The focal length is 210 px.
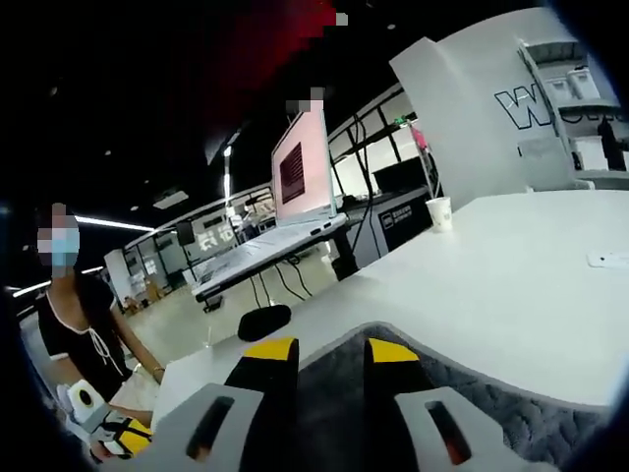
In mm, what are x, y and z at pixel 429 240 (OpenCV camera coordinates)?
(189, -10, 342)

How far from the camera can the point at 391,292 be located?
25.2cm

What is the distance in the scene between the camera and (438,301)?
191 mm

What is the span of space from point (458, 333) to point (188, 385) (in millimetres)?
349

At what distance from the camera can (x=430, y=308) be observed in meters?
0.19

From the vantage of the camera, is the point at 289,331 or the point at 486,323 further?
the point at 289,331

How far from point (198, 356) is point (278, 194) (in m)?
0.40

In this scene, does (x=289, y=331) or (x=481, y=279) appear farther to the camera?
(x=289, y=331)

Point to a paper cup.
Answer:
(438, 212)

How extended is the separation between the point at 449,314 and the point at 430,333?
0.03m

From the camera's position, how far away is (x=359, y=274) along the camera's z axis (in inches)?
13.68

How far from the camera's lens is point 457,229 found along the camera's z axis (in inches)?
12.57

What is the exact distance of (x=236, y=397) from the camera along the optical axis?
0.05 metres

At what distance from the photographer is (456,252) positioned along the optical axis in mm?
256

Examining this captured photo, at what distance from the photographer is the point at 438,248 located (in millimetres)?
297

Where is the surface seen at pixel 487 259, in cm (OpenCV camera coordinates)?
(20.3, 1.6, 20.0)

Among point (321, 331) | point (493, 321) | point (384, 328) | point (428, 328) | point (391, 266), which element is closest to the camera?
point (493, 321)

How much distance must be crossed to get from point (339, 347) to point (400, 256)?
0.671ft
